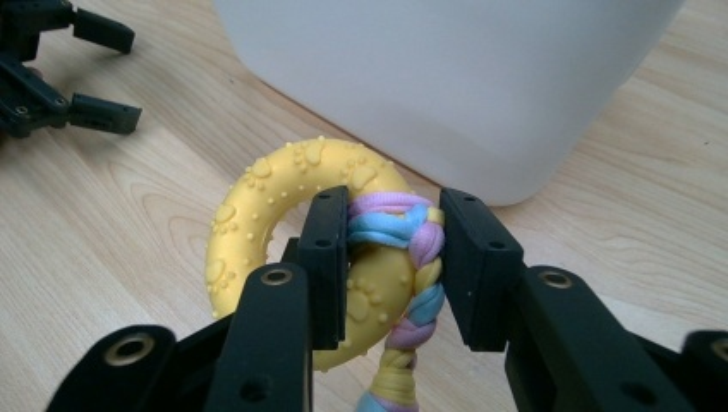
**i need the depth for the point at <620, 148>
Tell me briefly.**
From the viewpoint of this photo, the point at <620, 148> is 24.0 centimetres away.

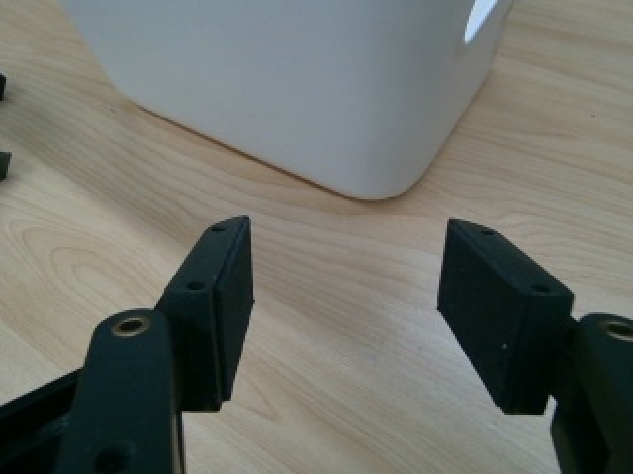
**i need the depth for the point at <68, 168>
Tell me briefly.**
From the viewpoint of this photo, the point at <68, 168> is 29.8 centimetres away.

